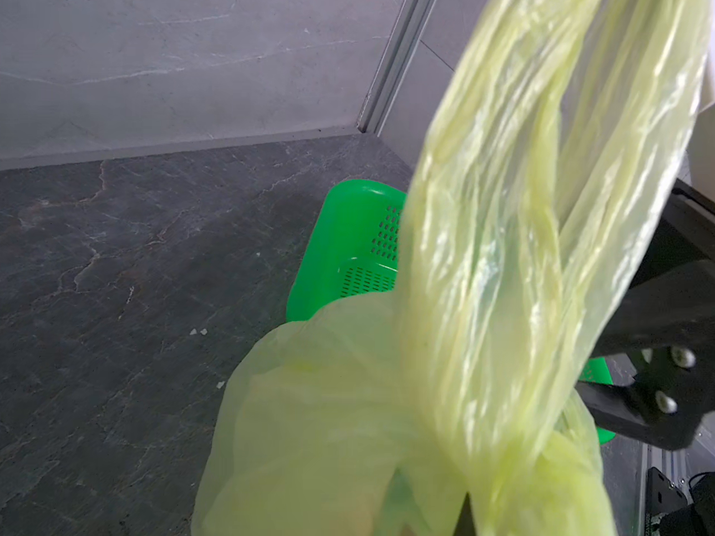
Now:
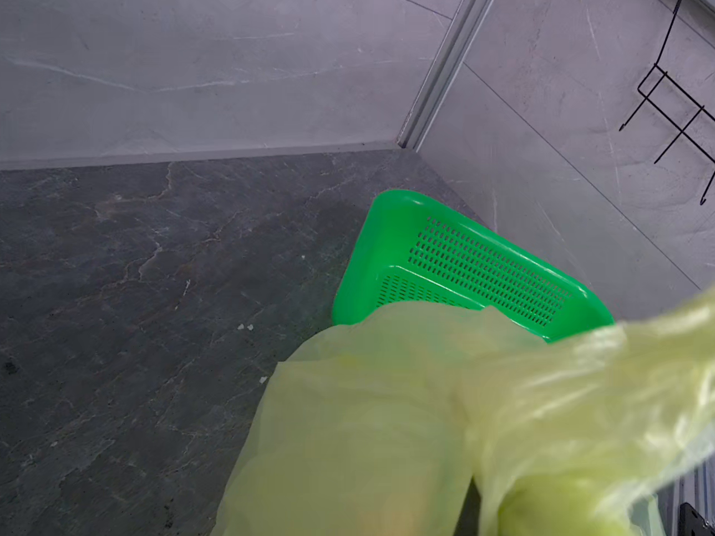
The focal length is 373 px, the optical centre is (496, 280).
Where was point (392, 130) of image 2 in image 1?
[350, 114]
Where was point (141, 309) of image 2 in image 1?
[80, 321]
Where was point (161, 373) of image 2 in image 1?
[107, 387]
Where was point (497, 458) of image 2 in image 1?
moved
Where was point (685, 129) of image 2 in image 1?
hidden
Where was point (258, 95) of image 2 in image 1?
[197, 83]
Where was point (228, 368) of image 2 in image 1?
[181, 376]
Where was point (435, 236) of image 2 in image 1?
[397, 225]
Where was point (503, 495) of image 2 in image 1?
moved
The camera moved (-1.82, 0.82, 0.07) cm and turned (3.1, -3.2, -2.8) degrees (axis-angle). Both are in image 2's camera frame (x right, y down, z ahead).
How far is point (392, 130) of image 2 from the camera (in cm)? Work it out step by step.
In image 1: (350, 114)
Lens distortion: small, but non-square pixels can throw off triangulation
Depth by eye ≈ 72.2 cm
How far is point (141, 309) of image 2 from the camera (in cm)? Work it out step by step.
In image 1: (80, 321)
Lens distortion: small
With the camera's turn undone = (80, 321) rotated by (-3.1, 3.2, 2.8) degrees = (120, 320)
Parallax in x = 120 - 141 = -21 px
Pixels from centre = 120 - 496 = -376 px
Depth = (focal length * move right - pixels from centre * move ahead) / parallax = (373 * (-1.82) - (-376) * 0.07) / (-21) = (-678.86 - (-26.32)) / (-21) = -652.54 / (-21) = 31.1 cm
